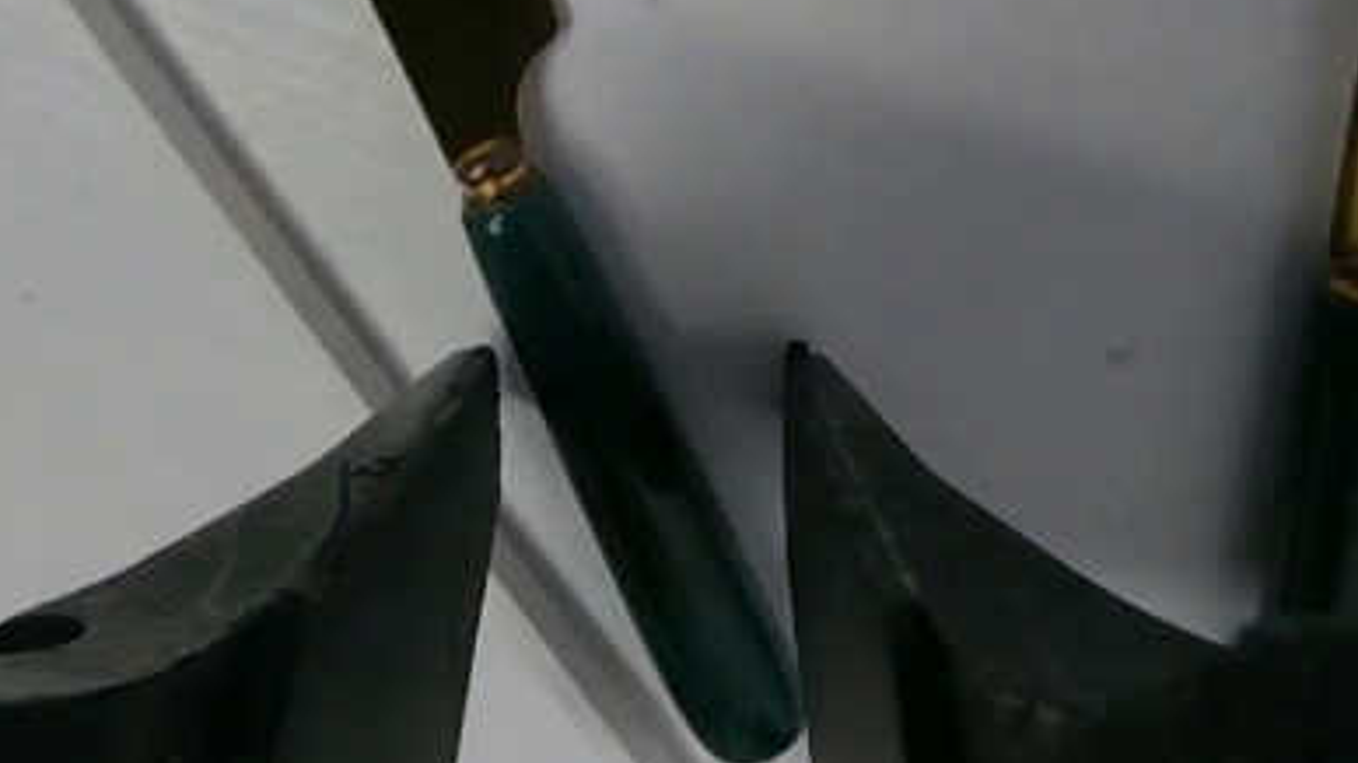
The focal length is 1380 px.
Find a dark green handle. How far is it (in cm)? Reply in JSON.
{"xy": [638, 477], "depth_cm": 15.2}
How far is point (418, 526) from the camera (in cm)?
10.5
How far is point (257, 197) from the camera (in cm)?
14.7
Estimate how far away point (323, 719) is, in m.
0.079
